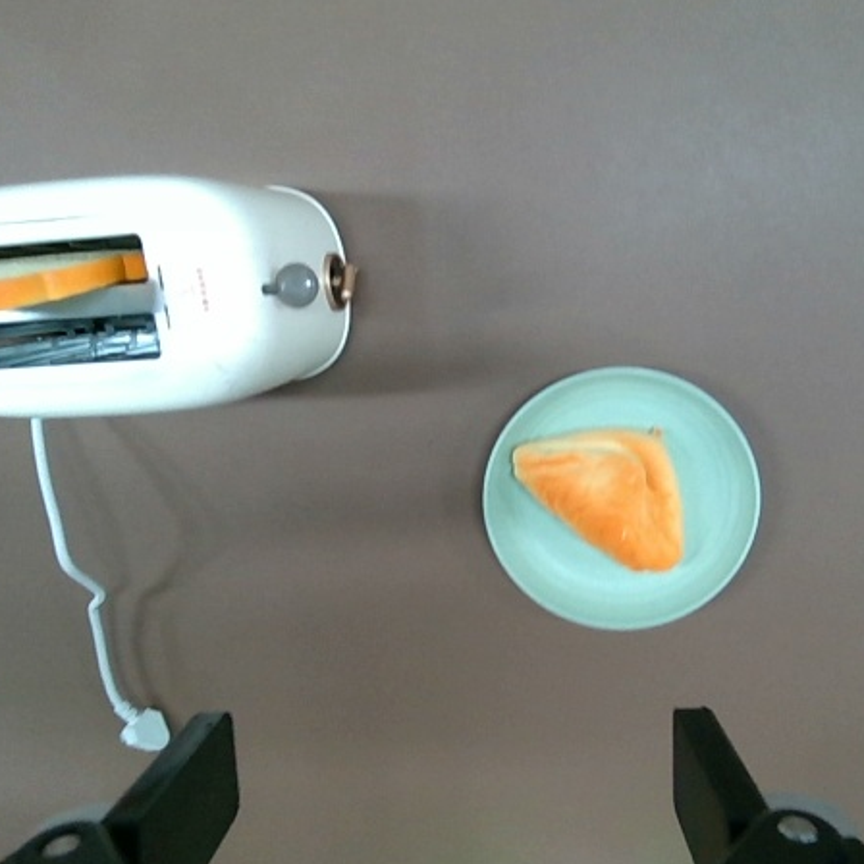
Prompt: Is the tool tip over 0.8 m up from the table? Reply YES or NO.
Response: NO

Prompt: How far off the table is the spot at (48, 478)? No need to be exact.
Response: It's 0.02 m up.

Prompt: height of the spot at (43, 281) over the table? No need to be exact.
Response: It's 0.20 m up.

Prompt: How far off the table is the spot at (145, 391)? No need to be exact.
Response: Its height is 0.16 m.

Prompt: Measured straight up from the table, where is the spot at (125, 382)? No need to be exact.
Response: Its height is 0.16 m.

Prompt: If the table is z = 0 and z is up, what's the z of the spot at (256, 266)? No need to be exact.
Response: It's 0.15 m up.

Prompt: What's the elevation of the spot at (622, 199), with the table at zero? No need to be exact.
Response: It's 0.00 m up.

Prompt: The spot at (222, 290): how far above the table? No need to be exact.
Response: It's 0.16 m up.

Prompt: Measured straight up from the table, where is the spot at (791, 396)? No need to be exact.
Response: Its height is 0.00 m.

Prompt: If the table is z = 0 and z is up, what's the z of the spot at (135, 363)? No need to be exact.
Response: Its height is 0.16 m.

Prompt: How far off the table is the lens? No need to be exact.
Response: The camera is at 0.54 m.

